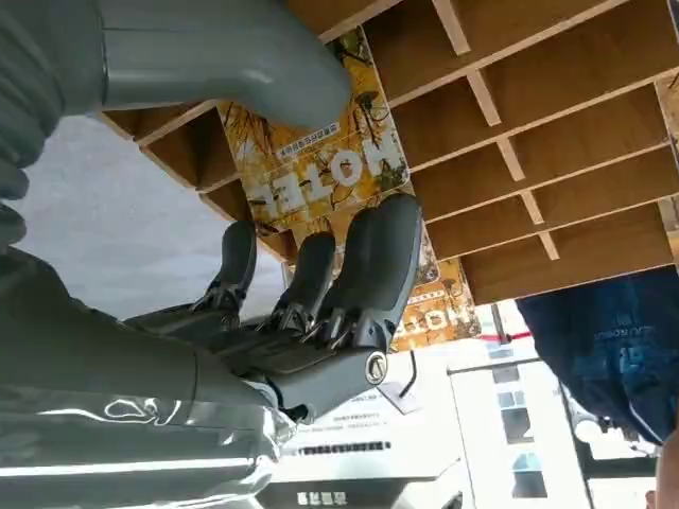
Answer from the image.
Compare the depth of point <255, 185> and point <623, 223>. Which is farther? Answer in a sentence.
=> Looking at point <255, 185> and point <623, 223>, the one further back is point <623, 223>.
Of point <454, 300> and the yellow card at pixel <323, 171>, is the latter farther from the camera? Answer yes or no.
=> No.
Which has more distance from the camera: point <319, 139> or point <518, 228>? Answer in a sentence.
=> Seen from the camera, of point <518, 228> and point <319, 139> the further one is point <518, 228>.
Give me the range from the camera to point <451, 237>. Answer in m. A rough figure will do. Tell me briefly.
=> The range from the camera to point <451, 237> is 0.18 m.
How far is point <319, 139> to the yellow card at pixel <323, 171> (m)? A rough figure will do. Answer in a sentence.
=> In the real scene, point <319, 139> and the yellow card at pixel <323, 171> are separated by 0.01 m, point to point.
